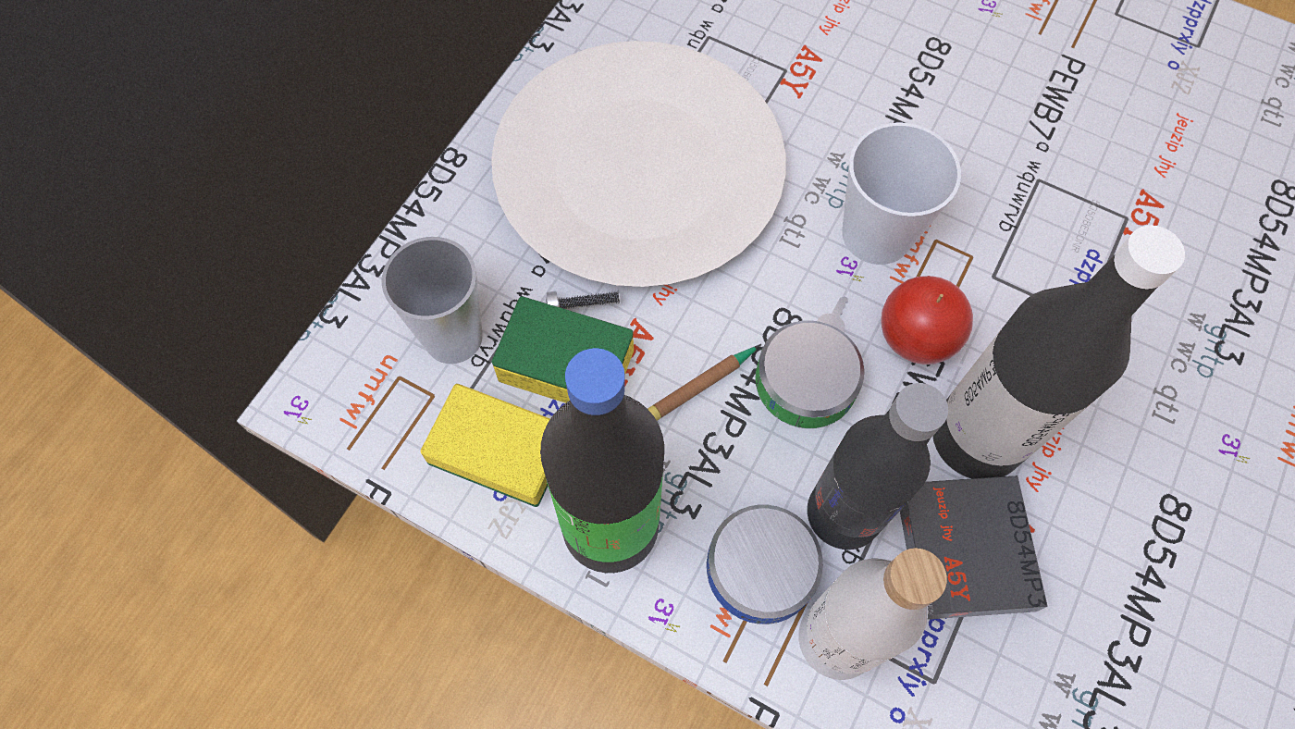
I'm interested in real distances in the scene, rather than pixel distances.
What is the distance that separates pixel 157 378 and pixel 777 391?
615 mm

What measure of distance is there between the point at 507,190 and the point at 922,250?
0.37 meters

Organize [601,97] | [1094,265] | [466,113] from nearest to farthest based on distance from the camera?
[1094,265] → [601,97] → [466,113]

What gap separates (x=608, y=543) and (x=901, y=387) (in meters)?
0.30

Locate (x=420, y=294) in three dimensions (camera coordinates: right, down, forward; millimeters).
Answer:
(-185, -57, 801)

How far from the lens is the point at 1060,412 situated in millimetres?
648

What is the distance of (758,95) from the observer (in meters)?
0.92

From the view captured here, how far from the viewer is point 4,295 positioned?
1.68 metres

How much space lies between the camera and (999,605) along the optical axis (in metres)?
0.73

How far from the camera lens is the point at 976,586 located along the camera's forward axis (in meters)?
0.73

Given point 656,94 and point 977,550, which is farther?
point 656,94

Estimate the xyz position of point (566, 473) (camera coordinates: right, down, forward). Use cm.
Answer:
(-4.7, 6.4, 57.5)

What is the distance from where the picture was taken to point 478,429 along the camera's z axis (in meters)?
0.77

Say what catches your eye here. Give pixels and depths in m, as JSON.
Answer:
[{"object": "marker", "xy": [700, 383], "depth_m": 0.808}, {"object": "bottle", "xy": [877, 469], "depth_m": 0.621}]

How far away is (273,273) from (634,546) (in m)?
0.59

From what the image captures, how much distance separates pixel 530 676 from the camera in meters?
1.44

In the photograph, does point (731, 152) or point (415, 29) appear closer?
point (731, 152)

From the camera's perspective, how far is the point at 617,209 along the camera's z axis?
0.88m
